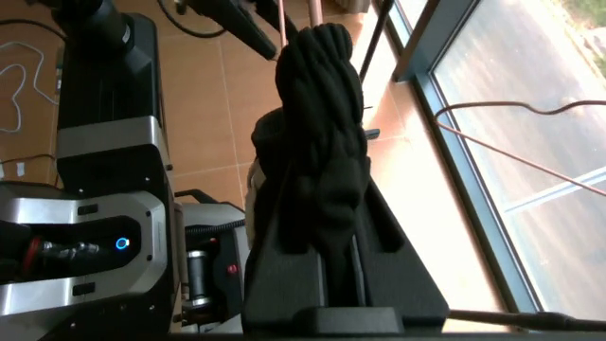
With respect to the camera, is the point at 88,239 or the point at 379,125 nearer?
the point at 88,239

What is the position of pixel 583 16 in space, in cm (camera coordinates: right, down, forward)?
(79.8, -43.0, 85.7)

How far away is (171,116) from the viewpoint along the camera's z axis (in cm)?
144.5

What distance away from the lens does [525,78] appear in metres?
1.07

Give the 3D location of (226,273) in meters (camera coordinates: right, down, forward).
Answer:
(-0.261, 0.362, 1.055)

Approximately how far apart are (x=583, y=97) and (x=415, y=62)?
641 millimetres

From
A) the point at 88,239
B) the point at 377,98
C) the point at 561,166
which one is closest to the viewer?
the point at 88,239

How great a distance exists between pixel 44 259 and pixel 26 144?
151.1 cm

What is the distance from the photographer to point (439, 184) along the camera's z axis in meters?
1.27

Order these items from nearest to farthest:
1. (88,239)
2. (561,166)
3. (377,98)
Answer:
(88,239) → (561,166) → (377,98)

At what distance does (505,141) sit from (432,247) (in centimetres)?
52.3

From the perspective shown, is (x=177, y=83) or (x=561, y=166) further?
(x=177, y=83)

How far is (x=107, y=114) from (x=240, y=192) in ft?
2.82

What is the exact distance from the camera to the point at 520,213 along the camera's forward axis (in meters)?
1.22

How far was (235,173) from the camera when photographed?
4.436ft

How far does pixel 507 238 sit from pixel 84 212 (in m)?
1.40

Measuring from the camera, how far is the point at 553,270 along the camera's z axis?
3.711 feet

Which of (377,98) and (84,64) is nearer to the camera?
(84,64)

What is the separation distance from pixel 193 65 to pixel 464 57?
4.205 ft

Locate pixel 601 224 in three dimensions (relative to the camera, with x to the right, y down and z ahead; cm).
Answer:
(92.4, 17.1, 92.9)

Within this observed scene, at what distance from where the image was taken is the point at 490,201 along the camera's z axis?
49.86 inches

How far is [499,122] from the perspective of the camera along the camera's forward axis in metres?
1.23

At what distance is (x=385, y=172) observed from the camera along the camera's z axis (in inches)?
50.62
